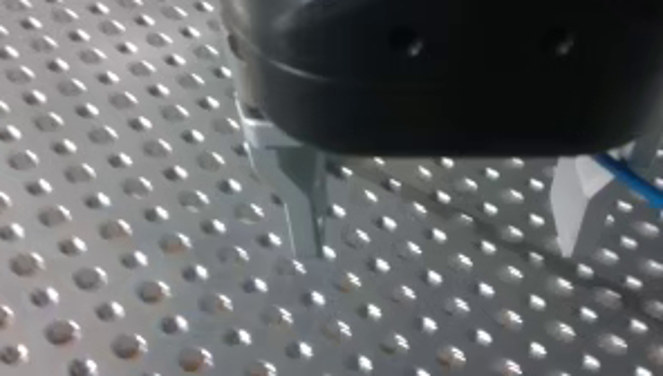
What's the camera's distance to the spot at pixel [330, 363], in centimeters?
21.9cm
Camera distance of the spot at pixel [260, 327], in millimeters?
224mm
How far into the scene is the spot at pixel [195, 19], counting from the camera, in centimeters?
31.6cm
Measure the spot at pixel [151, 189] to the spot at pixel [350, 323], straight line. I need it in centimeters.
8.7cm
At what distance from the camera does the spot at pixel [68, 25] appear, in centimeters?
30.0cm
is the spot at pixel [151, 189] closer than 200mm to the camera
No
